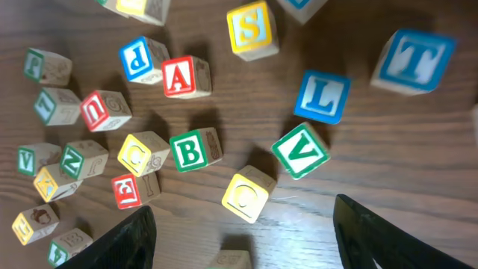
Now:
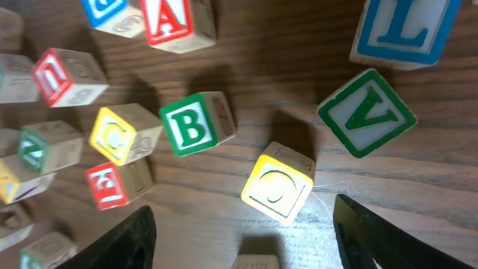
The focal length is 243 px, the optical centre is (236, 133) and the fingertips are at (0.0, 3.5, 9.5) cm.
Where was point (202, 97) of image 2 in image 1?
[198, 132]
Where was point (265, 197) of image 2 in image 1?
[237, 203]
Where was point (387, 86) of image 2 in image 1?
[312, 133]
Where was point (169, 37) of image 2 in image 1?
[179, 91]
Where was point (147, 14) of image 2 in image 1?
[166, 76]
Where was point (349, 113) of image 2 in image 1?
[290, 149]
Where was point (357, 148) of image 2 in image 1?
[295, 172]
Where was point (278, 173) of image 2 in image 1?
[246, 187]
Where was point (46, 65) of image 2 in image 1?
[90, 101]
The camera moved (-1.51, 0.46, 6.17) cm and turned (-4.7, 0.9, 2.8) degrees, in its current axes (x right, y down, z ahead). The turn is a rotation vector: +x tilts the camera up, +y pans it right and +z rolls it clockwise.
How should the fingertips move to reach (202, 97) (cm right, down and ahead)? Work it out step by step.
Match in image 1: (198, 132)
Lens distortion: small
With the camera's turn undone = (198, 132) rotated by (4.7, -0.9, -2.8) degrees = (193, 114)
Shift in y = 114 - 97 = 17 px
Pixels from centre = 114 - 133 = -19 px
Depth = (focal length * move down - pixels from centre * move ahead) / shift = (243 * 0.46 - (-19) * 6.17) / 17 = (111.78 - (-117.23)) / 17 = 229.01 / 17 = 13.5 cm
Right of the camera = (x - centre x) * depth / focal length = (202 - 236) * 13.5 / 243 = -1.9 cm
Down from the camera = (y - centre y) * depth / focal length = (97 - 133) * 13.5 / 243 = -2.0 cm
From the fingertips = (right, down, depth) - fingertips = (-1.9, -2.0, 13.5) - (0.0, 3.5, 9.5) = (-1.9, -5.5, 4.0) cm
Is that point where the fingertips would close? no
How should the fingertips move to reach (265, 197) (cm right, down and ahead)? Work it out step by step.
Match in image 1: (237, 203)
Lens distortion: small
With the camera's turn undone = (237, 203) rotated by (4.7, -0.9, -2.8) degrees = (236, 182)
Shift in x = 236 - 265 = -29 px
Pixels from centre = 236 - 236 = 0 px
Depth = (focal length * move right - pixels from centre * move ahead) / shift = (243 * (-1.51) - 0 * 6.17) / (-29) = (-366.93 - 0) / (-29) = -366.93 / (-29) = 12.7 cm
Right of the camera = (x - centre x) * depth / focal length = (265 - 236) * 12.7 / 243 = 1.5 cm
Down from the camera = (y - centre y) * depth / focal length = (197 - 133) * 12.7 / 243 = 3.3 cm
From the fingertips = (right, down, depth) - fingertips = (1.5, 3.3, 12.7) - (0.0, 3.5, 9.5) = (1.5, -0.2, 3.2) cm
Is that point where the fingertips would close? no
